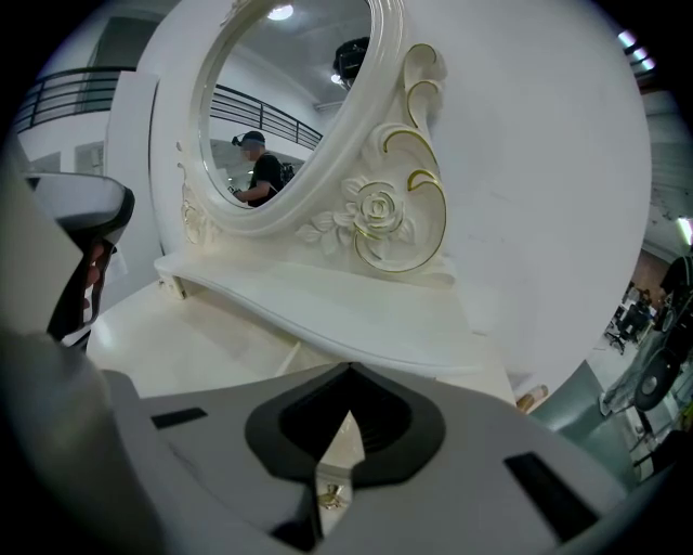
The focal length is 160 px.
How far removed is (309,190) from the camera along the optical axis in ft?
0.658

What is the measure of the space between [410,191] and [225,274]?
0.986 ft

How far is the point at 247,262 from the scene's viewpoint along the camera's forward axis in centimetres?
30.0

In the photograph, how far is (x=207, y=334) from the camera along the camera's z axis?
0.231m

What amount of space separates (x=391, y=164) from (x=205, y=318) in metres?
0.414

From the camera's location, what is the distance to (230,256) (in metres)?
0.327

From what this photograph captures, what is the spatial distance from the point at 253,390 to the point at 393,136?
249mm

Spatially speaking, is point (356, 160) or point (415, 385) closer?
point (415, 385)

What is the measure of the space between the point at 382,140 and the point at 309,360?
0.828 feet

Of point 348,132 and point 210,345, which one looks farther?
point 210,345

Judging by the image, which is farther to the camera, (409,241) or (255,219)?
(255,219)

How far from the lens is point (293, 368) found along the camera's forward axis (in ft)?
0.480

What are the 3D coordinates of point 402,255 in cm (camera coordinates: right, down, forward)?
(6.8, -3.4, 20.6)

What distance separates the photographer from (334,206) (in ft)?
0.701

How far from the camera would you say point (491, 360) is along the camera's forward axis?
0.220m

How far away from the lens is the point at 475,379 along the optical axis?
191 millimetres

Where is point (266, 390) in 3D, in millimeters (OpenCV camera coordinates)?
(-40, 53, 65)
